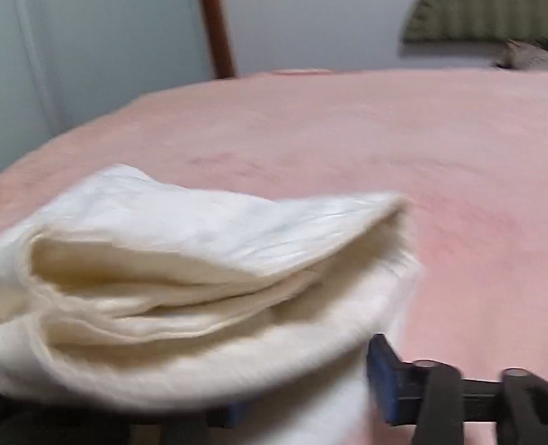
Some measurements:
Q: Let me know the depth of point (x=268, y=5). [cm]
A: 157 cm.
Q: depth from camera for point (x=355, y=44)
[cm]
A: 149 cm.
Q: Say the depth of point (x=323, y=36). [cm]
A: 154 cm.
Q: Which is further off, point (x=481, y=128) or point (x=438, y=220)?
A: Point (x=481, y=128).
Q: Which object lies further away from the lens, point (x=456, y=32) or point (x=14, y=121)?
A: Point (x=456, y=32).
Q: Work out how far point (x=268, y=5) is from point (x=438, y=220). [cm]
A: 157 cm.
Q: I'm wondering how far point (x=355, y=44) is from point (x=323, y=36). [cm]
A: 13 cm.
